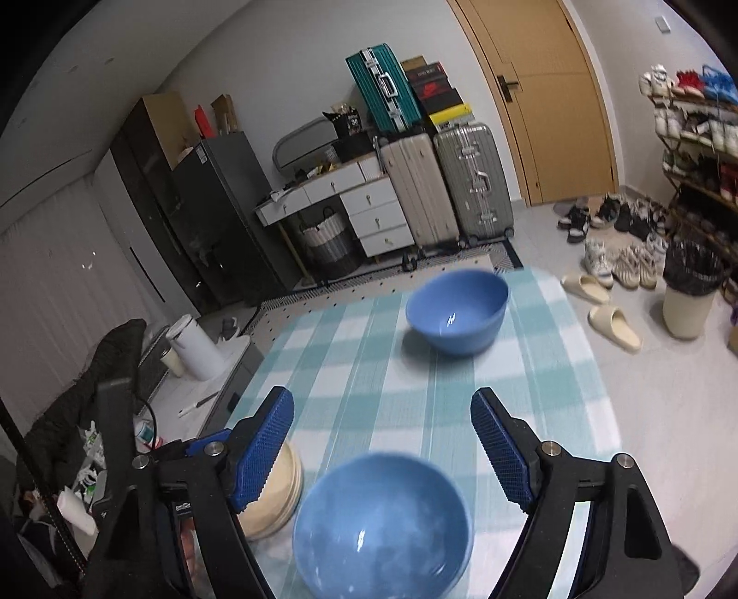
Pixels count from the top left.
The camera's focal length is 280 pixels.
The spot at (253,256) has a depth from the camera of 78.6in.
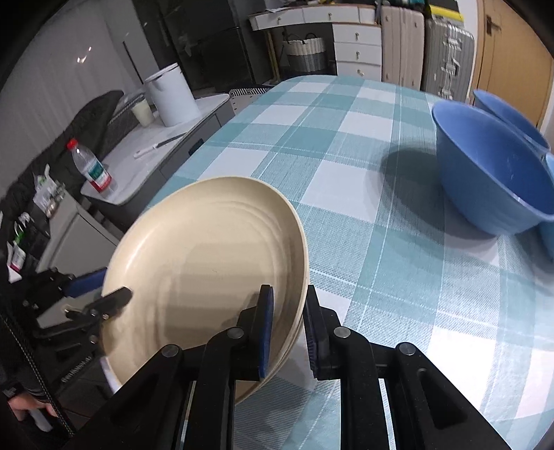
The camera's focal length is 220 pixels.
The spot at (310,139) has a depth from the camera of 10.9in.
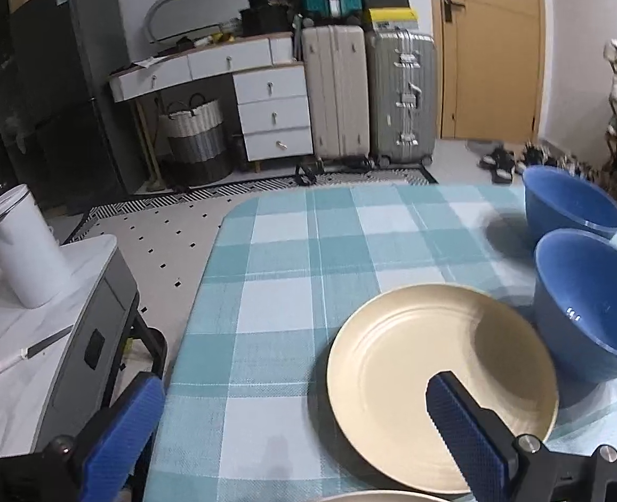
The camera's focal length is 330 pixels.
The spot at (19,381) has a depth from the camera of 13.7in.
